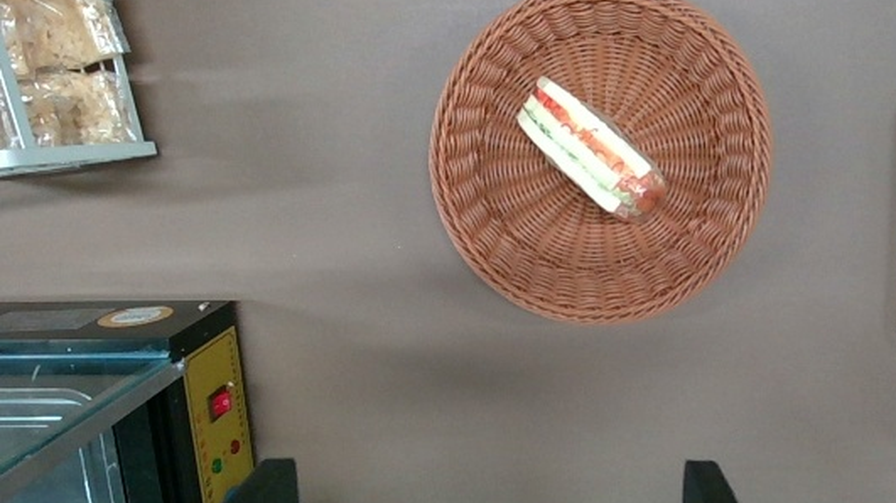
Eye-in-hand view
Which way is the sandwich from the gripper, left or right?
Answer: right
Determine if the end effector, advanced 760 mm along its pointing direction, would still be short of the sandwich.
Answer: No
